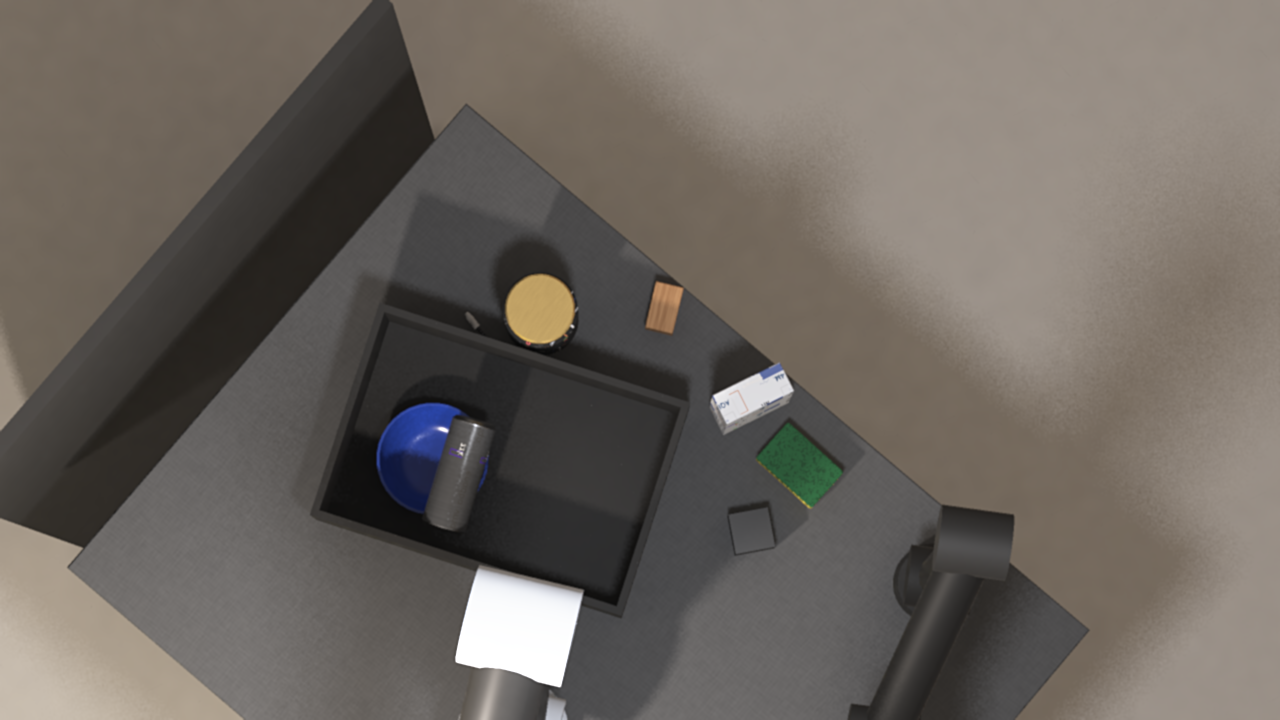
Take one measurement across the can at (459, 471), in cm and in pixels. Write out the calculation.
True span ≈ 13.5 cm
Endpoints: (442, 530), (475, 419)
Span in pixels = √((475 − 442)² + (530 − 419)²) = 116 px
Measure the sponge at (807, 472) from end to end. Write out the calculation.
True span ≈ 8.8 cm
Endpoints: (771, 440), (827, 490)
Span in pixels = √((827 − 771)² + (490 − 440)²) = 75 px
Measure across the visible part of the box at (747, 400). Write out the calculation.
True span ≈ 9.3 cm
Endpoints: (715, 416), (788, 380)
Span in pixels = √((788 − 715)² + (416 − 380)²) = 81 px
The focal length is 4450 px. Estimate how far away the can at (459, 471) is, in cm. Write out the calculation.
Depth = focal length × true span / span in pixels = 4450 × 13.5 / 116 = 517.9 cm
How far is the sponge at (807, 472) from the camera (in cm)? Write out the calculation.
Depth = focal length × true span / span in pixels = 4450 × 8.8 / 75 = 522.1 cm
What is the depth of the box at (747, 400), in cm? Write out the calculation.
Depth = focal length × true span / span in pixels = 4450 × 9.3 / 81 = 510.9 cm
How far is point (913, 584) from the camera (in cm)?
510.1
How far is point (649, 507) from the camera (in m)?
5.159
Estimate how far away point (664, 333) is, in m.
5.288
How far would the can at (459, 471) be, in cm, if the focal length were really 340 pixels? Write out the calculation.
Depth = focal length × true span / span in pixels = 340 × 13.5 / 116 = 39.6 cm
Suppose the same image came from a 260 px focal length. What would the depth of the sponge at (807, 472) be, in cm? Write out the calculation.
Depth = focal length × true span / span in pixels = 260 × 8.8 / 75 = 30.5 cm
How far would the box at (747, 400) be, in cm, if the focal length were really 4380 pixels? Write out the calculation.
Depth = focal length × true span / span in pixels = 4380 × 9.3 / 81 = 502.9 cm
